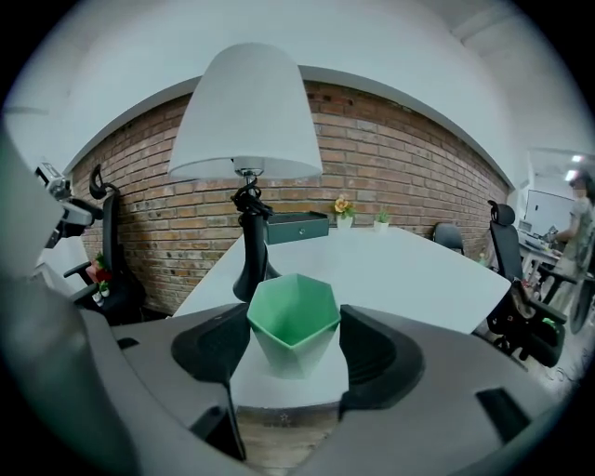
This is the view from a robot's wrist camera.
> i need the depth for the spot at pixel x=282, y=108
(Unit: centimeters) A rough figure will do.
about 11cm
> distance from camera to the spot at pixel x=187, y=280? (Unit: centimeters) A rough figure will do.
about 72cm
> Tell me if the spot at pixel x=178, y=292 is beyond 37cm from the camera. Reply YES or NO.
YES
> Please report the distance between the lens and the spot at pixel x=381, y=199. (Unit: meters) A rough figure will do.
about 0.66m
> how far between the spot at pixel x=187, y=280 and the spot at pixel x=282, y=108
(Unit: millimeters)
about 977mm
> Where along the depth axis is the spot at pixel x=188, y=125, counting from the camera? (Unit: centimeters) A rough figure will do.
about 9cm
